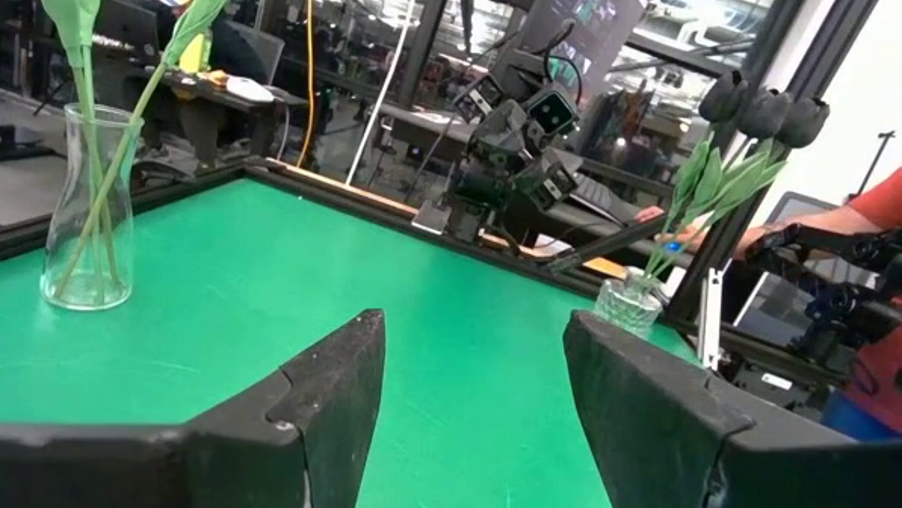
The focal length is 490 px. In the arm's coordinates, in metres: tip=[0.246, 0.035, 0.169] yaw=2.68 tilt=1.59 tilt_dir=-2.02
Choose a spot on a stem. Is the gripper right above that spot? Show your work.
Stem: pixel (77, 254)
Going straight down, the gripper lands: below the picture
Offset right in the picture ≈ -0.232 m
Offset up in the picture ≈ 0.240 m
Picture right, in the arm's axes = (cos(yaw), sin(yaw)) = (cos(2.68), sin(2.68)) = (-0.895, 0.445)
Picture up, in the arm's axes = (-sin(yaw), cos(yaw)) = (-0.445, -0.895)
Move = offset right × picture right + offset up × picture up = -0.232 × (-0.895, 0.445) + 0.240 × (-0.445, -0.895) = (0.101, -0.318) m
New position = tip + move = (0.246, 0.035) + (0.101, -0.318) = (0.347, -0.283) m
Distance to move = √(0.101² + (-0.318)²) = 0.334 m
Lined up (within 0.02 m)? 0.334 ≥ 0.02, so no
